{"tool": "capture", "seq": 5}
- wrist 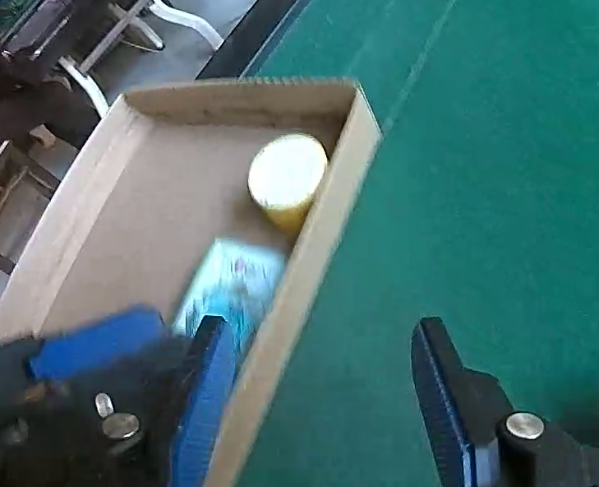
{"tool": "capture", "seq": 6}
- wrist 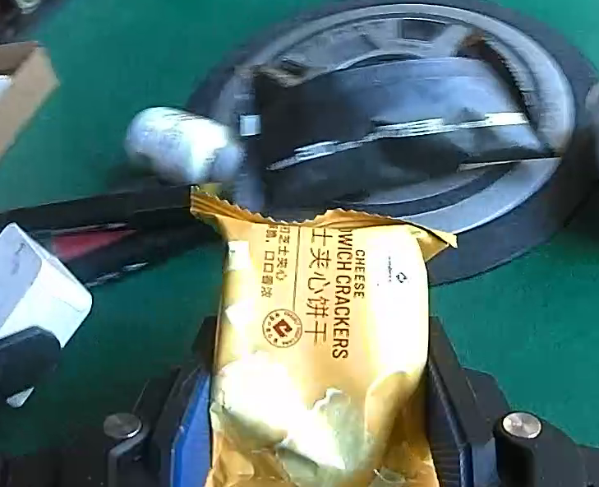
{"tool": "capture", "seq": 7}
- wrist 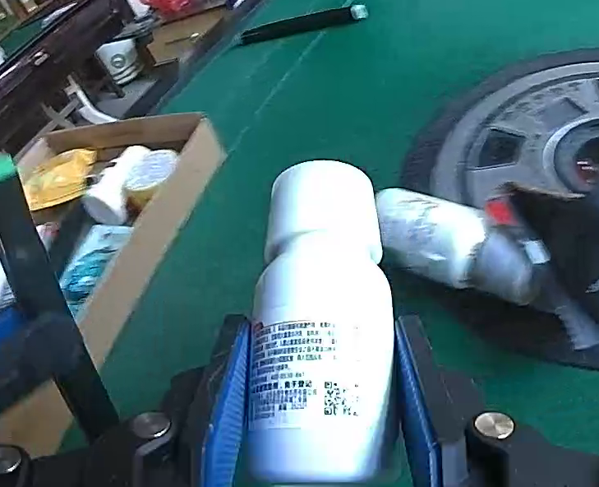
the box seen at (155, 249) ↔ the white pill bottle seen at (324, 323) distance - 22.7 centimeters
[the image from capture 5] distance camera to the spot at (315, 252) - 23.6 centimeters
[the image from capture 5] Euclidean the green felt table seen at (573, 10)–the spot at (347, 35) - 16.2 centimeters
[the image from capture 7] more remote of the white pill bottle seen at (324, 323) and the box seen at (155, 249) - the box
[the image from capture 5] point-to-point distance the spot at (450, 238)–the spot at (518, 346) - 6.2 centimeters
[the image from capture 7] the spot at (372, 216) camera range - 13.1 centimeters
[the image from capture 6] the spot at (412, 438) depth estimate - 10.3 centimeters
